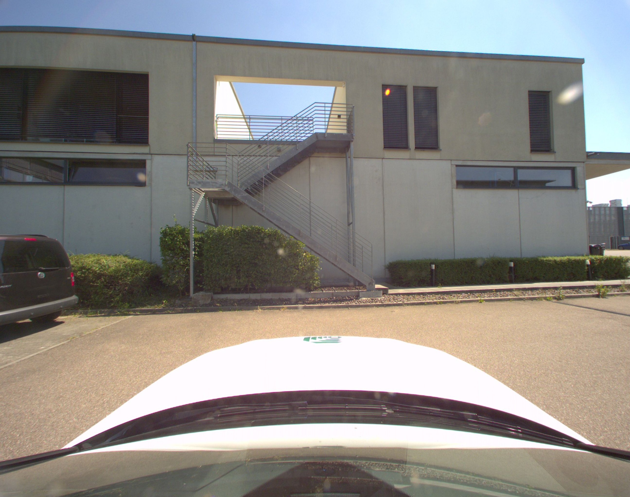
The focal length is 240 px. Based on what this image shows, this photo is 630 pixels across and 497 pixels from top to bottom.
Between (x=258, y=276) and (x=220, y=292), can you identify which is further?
(x=220, y=292)

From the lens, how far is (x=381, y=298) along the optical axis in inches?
255

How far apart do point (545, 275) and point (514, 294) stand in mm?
2871

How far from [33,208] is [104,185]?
7.95 feet

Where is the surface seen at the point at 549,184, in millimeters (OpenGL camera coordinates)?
(10349, 2770, -10585)

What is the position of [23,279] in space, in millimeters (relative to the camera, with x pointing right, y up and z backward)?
(-5327, -579, -4250)

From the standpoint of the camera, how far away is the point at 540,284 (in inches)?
302

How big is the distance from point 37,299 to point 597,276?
631 inches

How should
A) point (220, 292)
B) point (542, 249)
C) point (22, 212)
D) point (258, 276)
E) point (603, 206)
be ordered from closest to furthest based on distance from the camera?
point (258, 276), point (220, 292), point (22, 212), point (542, 249), point (603, 206)

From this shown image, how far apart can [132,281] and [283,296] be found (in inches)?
154

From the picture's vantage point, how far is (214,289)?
6.50 metres

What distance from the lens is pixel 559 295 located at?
22.0ft

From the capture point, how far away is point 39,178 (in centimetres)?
886

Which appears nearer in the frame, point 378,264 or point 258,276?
point 258,276

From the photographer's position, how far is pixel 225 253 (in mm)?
6445

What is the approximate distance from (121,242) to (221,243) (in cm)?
484

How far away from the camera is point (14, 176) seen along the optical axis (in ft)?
28.4

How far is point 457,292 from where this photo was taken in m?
7.04

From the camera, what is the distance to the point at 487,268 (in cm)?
823

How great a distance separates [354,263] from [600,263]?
9.06m

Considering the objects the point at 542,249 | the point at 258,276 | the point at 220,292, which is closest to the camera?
the point at 258,276

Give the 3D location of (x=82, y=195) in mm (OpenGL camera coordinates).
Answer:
(-8389, 1794, -8348)

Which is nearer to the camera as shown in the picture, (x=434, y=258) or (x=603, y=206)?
(x=434, y=258)
